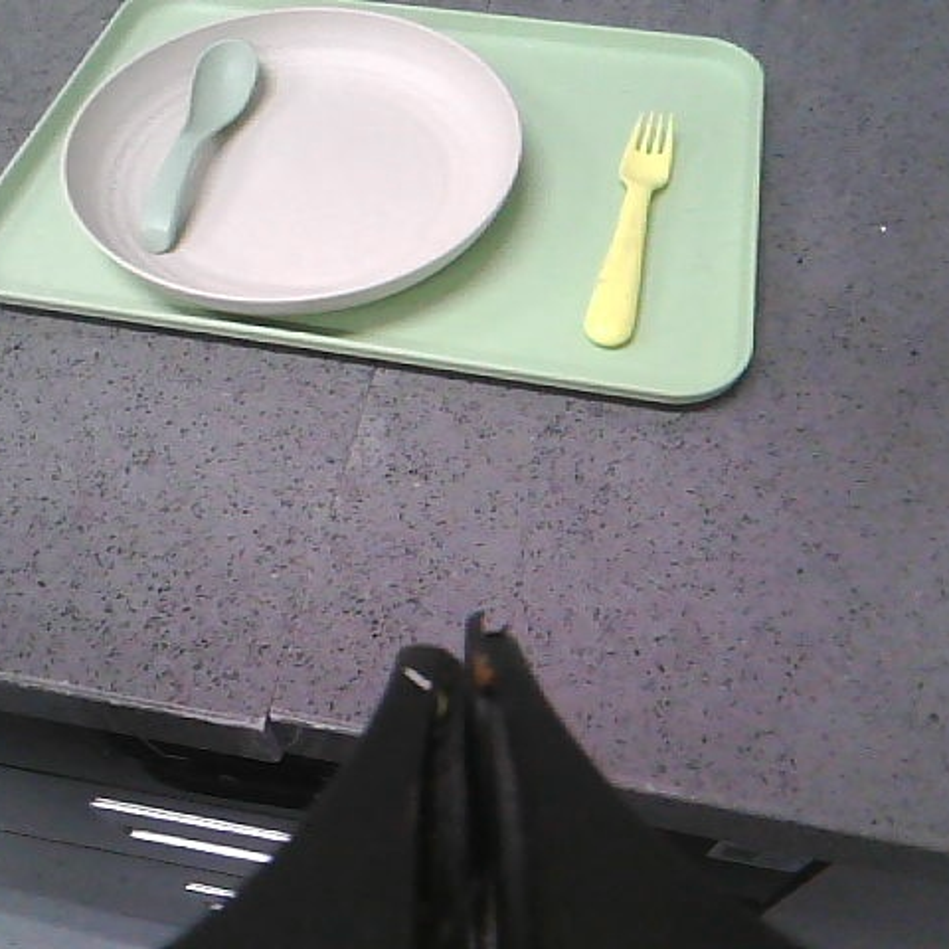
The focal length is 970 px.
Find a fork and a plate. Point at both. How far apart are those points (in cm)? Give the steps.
Fork: pixel (649, 149), depth ≈ 51.8 cm
Plate: pixel (366, 163), depth ≈ 51.4 cm
Difference in the image plane ≈ 15.0 cm
Depth difference = 51.8 - 51.4 = 0.4 cm
Distance = sqrt(difference in the image plane^2 + depth difference^2) = sqrt(15.0^2 + 0.4^2) = 15.0 cm
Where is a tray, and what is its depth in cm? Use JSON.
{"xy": [499, 315], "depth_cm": 45.3}
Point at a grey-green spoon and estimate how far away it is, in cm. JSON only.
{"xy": [226, 70], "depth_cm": 53.4}
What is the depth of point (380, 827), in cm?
7.5
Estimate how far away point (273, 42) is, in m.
0.55
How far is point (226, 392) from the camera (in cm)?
43.4
